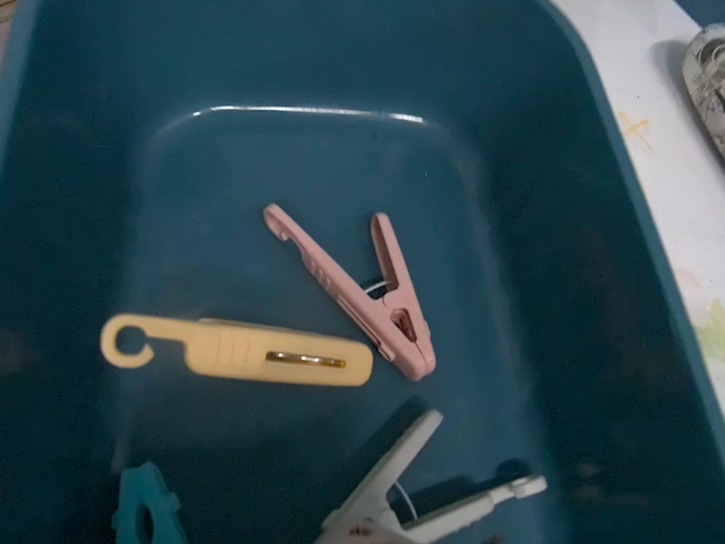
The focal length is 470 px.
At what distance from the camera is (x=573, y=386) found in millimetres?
147

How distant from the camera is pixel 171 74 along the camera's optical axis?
0.566ft

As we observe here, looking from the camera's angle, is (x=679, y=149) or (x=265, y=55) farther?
(x=679, y=149)

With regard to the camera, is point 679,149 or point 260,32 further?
point 679,149

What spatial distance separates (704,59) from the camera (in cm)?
25.3

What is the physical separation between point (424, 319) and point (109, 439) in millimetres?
101

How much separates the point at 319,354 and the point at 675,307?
10.0cm

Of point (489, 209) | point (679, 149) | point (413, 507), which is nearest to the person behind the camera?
point (413, 507)

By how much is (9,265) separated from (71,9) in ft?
0.232

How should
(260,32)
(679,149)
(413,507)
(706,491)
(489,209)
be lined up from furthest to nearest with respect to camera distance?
(679,149) → (489,209) → (260,32) → (413,507) → (706,491)

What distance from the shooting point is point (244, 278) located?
166 millimetres

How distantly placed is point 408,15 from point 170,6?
0.079m

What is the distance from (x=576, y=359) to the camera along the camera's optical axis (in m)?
0.145

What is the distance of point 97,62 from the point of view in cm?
14.7

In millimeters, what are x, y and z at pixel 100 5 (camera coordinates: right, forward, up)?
(-75, 139, 71)

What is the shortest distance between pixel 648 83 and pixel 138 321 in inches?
11.36

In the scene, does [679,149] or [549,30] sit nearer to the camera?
[549,30]

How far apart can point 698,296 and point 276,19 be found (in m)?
0.208

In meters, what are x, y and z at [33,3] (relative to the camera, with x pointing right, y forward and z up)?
(-0.079, 0.117, 0.060)

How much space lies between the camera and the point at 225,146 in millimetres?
186

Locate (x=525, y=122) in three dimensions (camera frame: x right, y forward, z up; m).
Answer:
(0.060, 0.174, 0.051)

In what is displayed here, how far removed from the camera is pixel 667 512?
0.367 feet

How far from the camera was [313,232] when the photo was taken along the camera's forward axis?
17.8 centimetres
